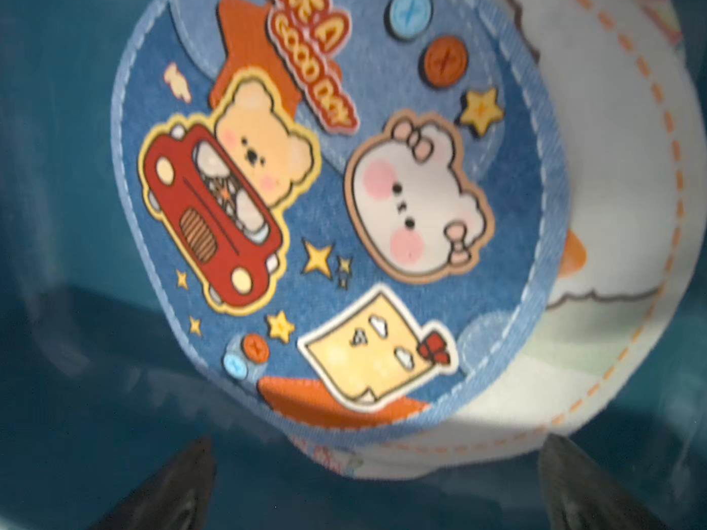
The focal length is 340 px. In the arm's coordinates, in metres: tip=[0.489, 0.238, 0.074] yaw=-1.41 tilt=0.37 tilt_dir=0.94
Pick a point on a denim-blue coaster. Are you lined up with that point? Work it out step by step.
Denim-blue coaster: pixel (334, 194)
Spot straight below the gripper: (401, 386)
Offset right in the picture ≈ -0.025 m
Offset up in the picture ≈ 0.068 m
Picture right, in the arm's axes = (cos(yaw), sin(yaw)) = (cos(-1.41), sin(-1.41)) = (0.160, -0.987)
Picture up, in the arm's axes = (-sin(yaw), cos(yaw)) = (0.987, 0.160)
Move = offset right × picture right + offset up × picture up = -0.025 × (0.160, -0.987) + 0.068 × (0.987, 0.160) = (0.063, 0.036) m
New position = tip + move = (0.489, 0.238) + (0.063, 0.036) = (0.552, 0.274) m
Length of the move = √(0.063² + 0.036²) = 0.073 m
Lined up (within 0.02 m)? 0.073 ≥ 0.02, so no
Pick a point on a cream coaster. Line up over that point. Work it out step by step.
Cream coaster: pixel (623, 189)
Spot straight below the gripper: (401, 386)
Offset right in the picture ≈ 0.066 m
Offset up in the picture ≈ 0.069 m
Picture right, in the arm's axes = (cos(yaw), sin(yaw)) = (cos(-1.41), sin(-1.41)) = (0.160, -0.987)
Picture up, in the arm's axes = (-sin(yaw), cos(yaw)) = (0.987, 0.160)
Move = offset right × picture right + offset up × picture up = 0.066 × (0.160, -0.987) + 0.069 × (0.987, 0.160) = (0.079, -0.054) m
New position = tip + move = (0.489, 0.238) + (0.079, -0.054) = (0.568, 0.184) m
Length of the move = √(0.079² + (-0.054)²) = 0.096 m
Lined up before moving (within 0.02 m)? 0.096 ≥ 0.02, so no
